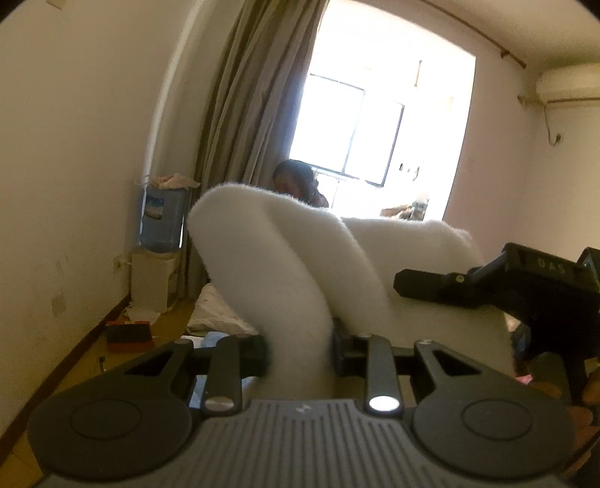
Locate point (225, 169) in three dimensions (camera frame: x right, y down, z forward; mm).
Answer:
(-559, -622, 1906)

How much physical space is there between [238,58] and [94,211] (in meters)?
1.538

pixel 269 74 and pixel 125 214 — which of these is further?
pixel 269 74

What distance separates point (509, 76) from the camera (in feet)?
4.365

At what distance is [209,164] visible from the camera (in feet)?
6.120

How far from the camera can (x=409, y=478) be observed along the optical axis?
0.112 feet

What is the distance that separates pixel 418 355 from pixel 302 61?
2.223m

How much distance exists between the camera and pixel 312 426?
5.0 cm

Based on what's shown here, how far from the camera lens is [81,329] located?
96.9 cm

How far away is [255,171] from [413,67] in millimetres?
1845

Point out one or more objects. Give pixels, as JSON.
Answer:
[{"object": "cream fleece garment", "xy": [284, 270]}]

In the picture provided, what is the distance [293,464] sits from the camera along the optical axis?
4.0 centimetres

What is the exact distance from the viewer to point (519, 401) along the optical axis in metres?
0.047

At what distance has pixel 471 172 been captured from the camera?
1569 millimetres

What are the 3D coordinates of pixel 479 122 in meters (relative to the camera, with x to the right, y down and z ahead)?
(1.217, -0.912, 1.473)

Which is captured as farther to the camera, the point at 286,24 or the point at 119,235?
the point at 286,24

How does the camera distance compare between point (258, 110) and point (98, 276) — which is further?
point (258, 110)

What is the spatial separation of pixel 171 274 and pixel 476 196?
201.7 centimetres
